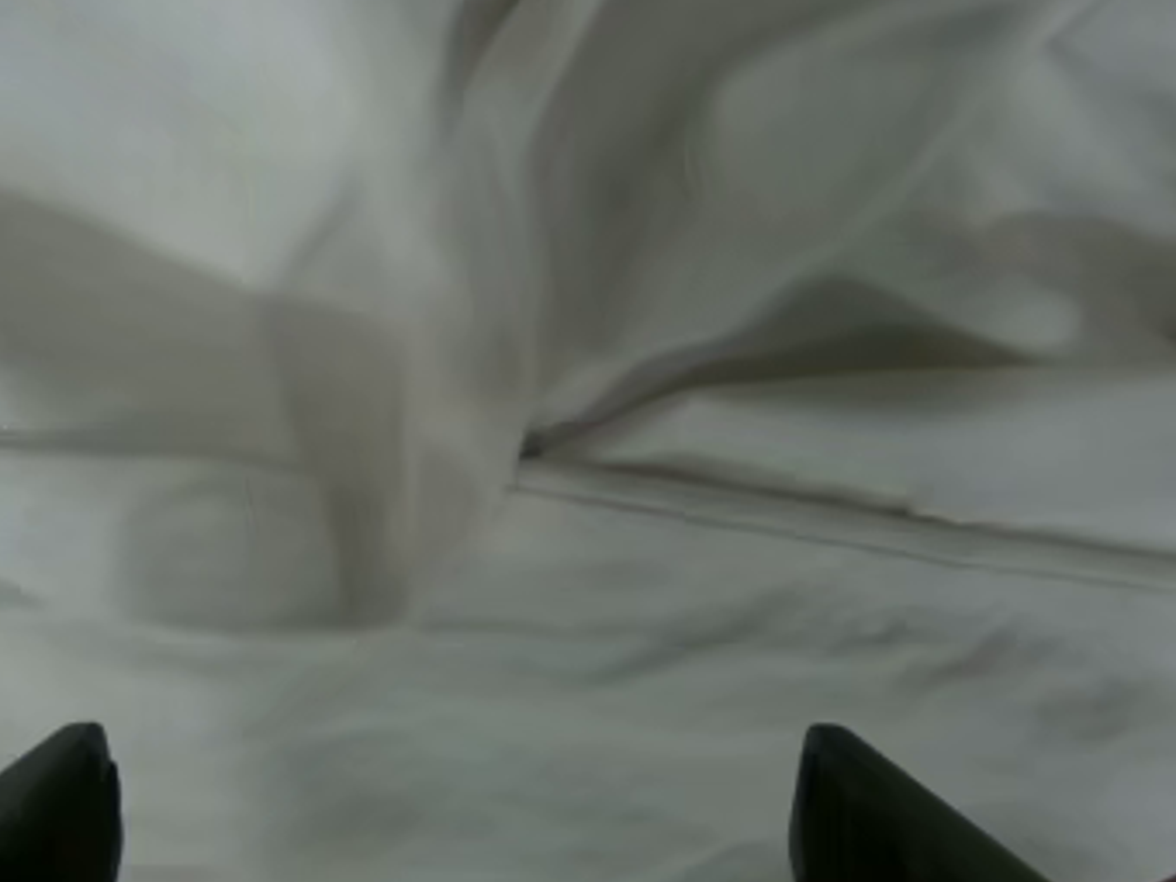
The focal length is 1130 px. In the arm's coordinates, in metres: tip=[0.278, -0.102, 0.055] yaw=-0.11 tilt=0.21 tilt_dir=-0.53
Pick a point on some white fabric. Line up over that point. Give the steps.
White fabric: at (5, 261)
Going straight down, the gripper lands at: (383, 466)
Offset right in the image ≈ -0.042 m
Offset up in the image ≈ 0.022 m
Image right, in the arm's axes = (cos(yaw), sin(yaw)) = (cos(-0.11), sin(-0.11)) = (0.994, -0.110)
Image up, in the arm's axes = (-sin(yaw), cos(yaw)) = (0.110, 0.994)
Move = offset right × image right + offset up × image up = -0.042 × (0.994, -0.110) + 0.022 × (0.110, 0.994) = (-0.039, 0.026) m
Goal = tip + move = (0.278, -0.102) + (-0.039, 0.026) = (0.239, -0.076) m
Distance to move = √((-0.039)² + 0.026²) = 0.047 m
Lined up before moving (within 0.02 m)? 0.047 ≥ 0.02, so no
